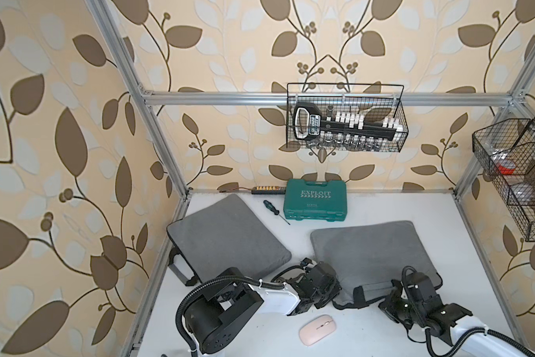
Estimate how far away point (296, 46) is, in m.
0.84
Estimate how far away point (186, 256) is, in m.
0.99
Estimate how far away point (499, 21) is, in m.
0.78
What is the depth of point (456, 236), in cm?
108.5
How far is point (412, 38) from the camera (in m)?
0.82
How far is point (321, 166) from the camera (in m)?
1.17
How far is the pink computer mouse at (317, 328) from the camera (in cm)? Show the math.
Edge pixels: (299, 337), (335, 318)
Actual size: about 12.2 cm
Apparent size = sqrt((335 - 299)^2 + (337 - 318)^2) = 41 px
Focal length: about 290 px
Depth = focal length * actual size / apparent size = 290 * 12.2 / 41 = 86.3 cm
